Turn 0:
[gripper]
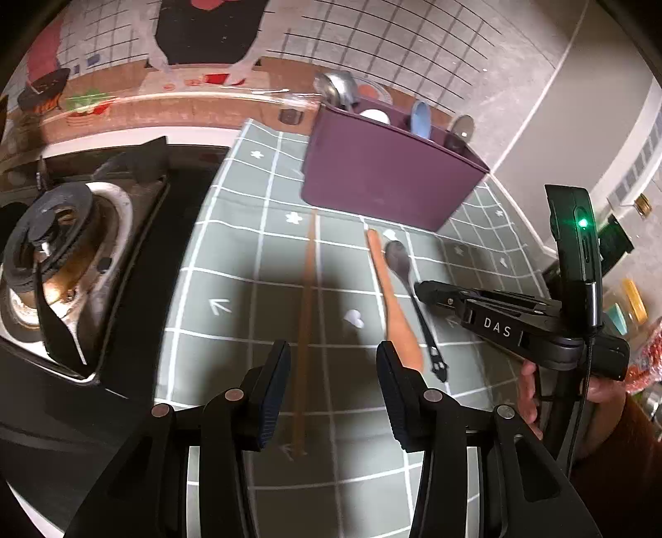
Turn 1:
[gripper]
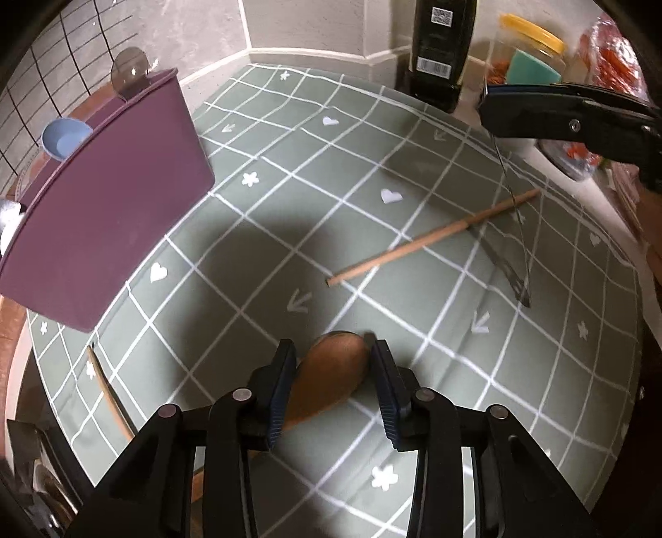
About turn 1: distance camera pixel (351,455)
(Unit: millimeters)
105
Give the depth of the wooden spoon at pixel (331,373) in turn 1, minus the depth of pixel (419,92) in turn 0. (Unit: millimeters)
-175
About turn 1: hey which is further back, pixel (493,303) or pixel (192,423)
pixel (493,303)
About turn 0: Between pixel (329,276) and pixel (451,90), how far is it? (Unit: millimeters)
356
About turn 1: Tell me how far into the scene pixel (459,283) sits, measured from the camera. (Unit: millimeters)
141
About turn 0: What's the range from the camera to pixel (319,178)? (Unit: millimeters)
225
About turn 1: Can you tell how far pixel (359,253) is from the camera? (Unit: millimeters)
153
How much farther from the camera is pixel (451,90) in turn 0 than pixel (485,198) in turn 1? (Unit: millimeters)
115
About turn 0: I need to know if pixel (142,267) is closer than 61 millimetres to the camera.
no
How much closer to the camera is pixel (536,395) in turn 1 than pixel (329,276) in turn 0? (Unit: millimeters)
99
